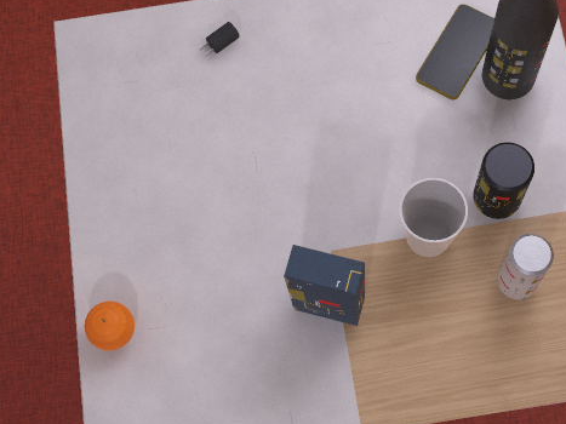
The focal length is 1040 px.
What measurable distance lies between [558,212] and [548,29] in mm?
261

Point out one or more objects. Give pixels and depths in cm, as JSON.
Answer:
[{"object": "phone", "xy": [456, 52], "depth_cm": 147.2}, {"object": "bottle", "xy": [521, 30], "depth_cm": 127.0}, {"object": "can", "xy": [503, 179], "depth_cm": 128.8}, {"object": "cup", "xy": [432, 215], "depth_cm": 139.9}]

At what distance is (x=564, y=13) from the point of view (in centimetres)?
217.9

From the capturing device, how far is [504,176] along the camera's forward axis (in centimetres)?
128.9

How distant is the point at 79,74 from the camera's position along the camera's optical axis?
151.5 cm

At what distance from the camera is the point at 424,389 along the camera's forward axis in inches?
52.58

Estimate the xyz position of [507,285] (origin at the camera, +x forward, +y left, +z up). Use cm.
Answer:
(132.1, -28.7, -9.4)

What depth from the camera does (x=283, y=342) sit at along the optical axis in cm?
137.0

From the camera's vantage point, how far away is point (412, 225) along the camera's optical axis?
1401 millimetres

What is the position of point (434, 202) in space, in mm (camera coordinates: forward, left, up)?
(1364, -200, 12)

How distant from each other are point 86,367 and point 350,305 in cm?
37.2

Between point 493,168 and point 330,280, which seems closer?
point 330,280

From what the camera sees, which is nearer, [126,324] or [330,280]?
[330,280]

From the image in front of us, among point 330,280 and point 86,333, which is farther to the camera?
point 86,333

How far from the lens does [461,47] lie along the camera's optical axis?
1474 millimetres

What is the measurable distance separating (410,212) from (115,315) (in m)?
0.405

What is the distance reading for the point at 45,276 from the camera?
2.087 meters

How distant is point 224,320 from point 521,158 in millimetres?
442
